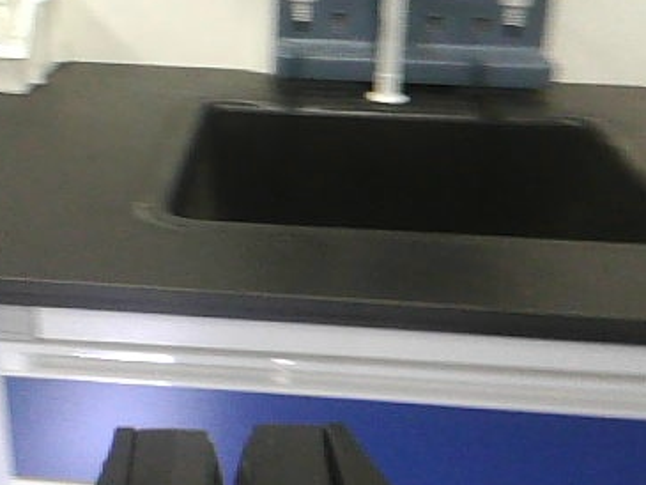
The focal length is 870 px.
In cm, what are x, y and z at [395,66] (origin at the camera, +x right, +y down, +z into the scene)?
(9.6, -23.5, 119.2)

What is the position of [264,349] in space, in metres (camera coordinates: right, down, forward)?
(-0.046, 0.085, 0.692)

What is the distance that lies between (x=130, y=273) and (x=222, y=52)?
721 millimetres

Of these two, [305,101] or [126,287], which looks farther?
[305,101]

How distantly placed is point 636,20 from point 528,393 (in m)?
0.799

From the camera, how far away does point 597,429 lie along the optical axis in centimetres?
72.2

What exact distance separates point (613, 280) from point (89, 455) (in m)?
0.460

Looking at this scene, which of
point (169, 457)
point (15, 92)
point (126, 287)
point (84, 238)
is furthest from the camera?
point (15, 92)

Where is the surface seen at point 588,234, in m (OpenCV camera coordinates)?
(0.300, -0.008, 1.040)

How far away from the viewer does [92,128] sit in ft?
3.348

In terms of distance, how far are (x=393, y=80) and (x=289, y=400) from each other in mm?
608

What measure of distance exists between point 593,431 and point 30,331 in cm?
45.7

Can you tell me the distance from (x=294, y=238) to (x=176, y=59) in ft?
2.171

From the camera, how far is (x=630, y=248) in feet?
2.601

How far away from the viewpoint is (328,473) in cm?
10.9

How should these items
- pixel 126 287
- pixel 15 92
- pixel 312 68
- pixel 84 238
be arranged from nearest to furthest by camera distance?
pixel 126 287 < pixel 84 238 < pixel 15 92 < pixel 312 68

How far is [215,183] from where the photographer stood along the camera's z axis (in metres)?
1.115

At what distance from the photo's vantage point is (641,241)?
92.2cm

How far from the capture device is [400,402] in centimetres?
71.4

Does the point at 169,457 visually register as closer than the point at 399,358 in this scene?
Yes

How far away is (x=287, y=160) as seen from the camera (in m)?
1.167

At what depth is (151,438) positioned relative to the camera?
0.115 meters
